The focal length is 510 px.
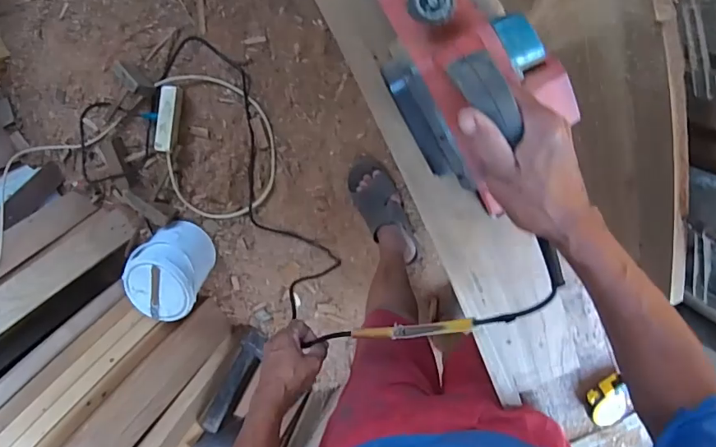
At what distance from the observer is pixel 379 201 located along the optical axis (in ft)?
3.88

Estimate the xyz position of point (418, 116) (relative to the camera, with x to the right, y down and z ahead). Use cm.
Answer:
(5.6, -9.7, 45.2)

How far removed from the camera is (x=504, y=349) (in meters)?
0.61

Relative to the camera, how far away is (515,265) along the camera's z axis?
22.45 inches

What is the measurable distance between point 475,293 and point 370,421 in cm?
22.0

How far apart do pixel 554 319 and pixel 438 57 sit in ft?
1.21

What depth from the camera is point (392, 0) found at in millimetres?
434

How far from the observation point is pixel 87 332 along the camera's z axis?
42.10 inches

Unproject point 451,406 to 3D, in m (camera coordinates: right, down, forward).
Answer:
(0.126, 0.245, 0.641)

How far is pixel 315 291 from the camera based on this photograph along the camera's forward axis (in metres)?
1.32

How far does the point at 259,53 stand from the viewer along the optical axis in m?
1.13

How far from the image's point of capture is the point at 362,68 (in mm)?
499

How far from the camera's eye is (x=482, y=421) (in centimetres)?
61.5

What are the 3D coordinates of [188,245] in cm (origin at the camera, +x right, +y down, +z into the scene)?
(-40.3, 5.3, 116.3)

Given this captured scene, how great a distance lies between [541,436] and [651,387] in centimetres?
27.9
